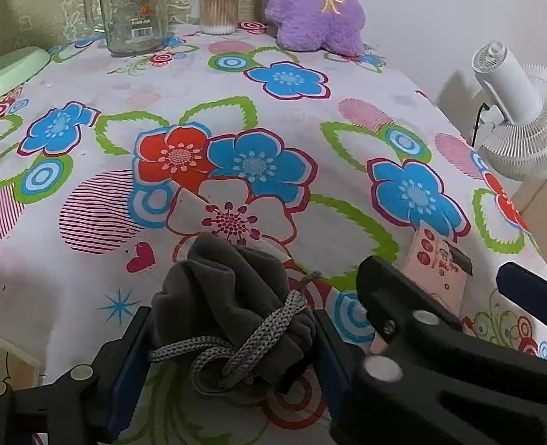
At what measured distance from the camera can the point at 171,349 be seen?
3.21 inches

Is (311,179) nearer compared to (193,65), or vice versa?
(311,179)

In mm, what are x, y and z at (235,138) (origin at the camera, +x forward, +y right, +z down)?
(209, -25, -59)

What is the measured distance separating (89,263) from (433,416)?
0.15 metres

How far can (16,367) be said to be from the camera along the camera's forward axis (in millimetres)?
77

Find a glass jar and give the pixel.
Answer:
[133,10]

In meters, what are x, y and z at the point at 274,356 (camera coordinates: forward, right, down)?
(0.089, 0.001, 0.041)

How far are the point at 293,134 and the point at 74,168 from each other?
0.16m

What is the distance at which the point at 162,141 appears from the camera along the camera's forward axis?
7.82 inches

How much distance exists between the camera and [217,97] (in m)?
0.24

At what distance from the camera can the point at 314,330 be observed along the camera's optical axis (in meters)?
0.10

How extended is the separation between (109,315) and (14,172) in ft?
0.50

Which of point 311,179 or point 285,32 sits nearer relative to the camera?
point 311,179

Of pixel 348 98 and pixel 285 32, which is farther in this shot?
pixel 285 32

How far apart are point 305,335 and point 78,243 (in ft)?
0.42

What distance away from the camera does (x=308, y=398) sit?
0.11 metres

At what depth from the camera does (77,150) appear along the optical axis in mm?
187

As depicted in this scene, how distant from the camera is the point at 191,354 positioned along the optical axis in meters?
0.09
